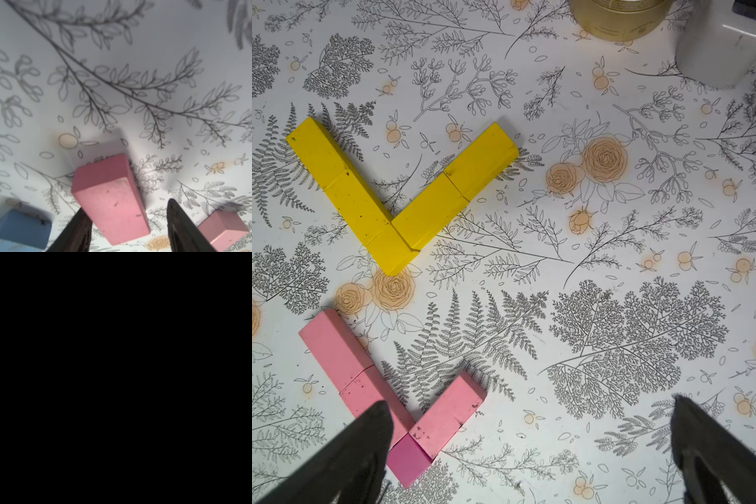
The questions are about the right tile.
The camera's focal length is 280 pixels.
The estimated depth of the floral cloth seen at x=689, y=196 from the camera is nine inches.
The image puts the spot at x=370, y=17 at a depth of eleven inches.
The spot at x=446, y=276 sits ten inches from the camera.
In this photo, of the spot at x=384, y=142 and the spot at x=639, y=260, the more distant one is the spot at x=384, y=142.
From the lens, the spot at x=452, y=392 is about nine inches away.
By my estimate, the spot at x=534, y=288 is ten inches from the camera.
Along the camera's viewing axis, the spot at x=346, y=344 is ten inches out.
